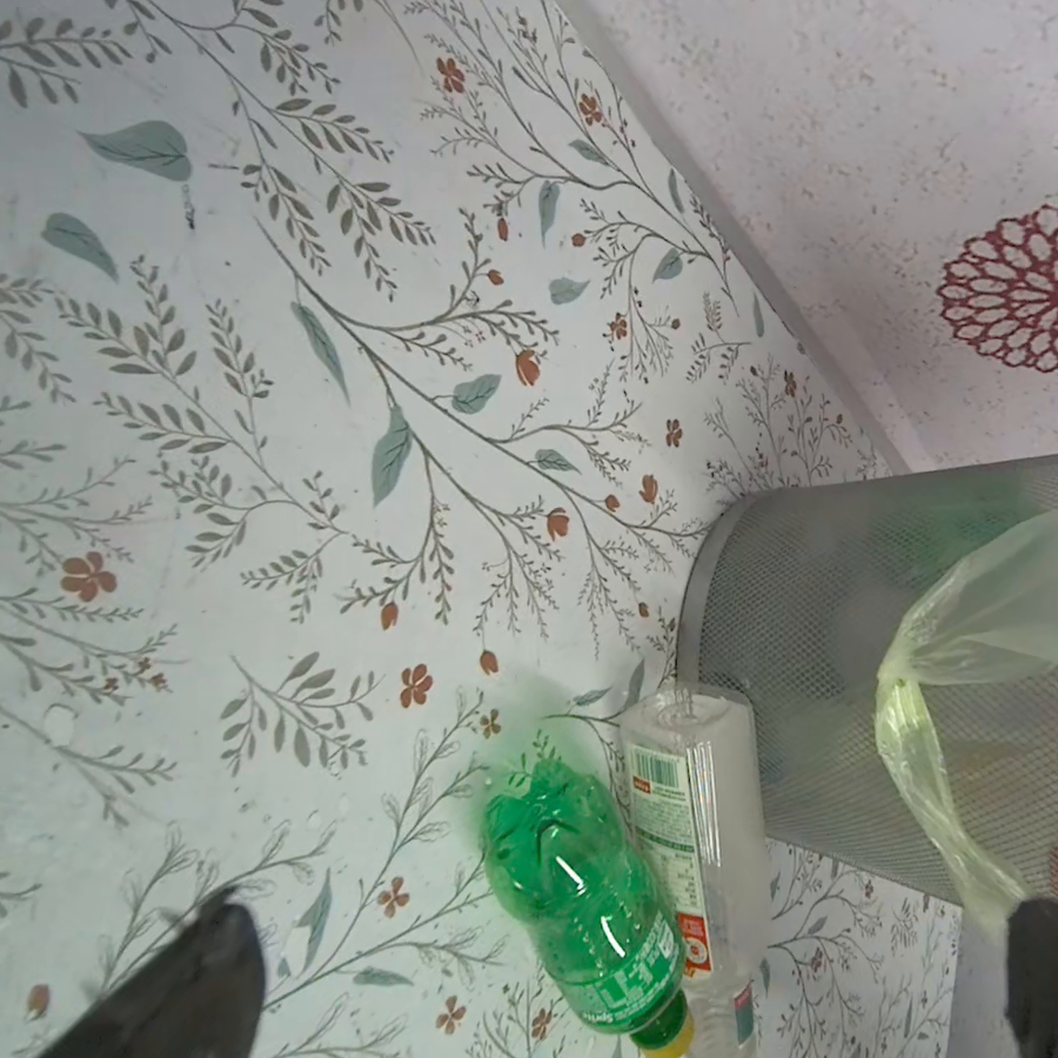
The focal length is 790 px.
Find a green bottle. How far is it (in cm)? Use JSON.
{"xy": [574, 885], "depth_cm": 33.0}
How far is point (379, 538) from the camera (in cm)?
32.6
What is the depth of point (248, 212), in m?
0.292
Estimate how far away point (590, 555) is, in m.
0.419
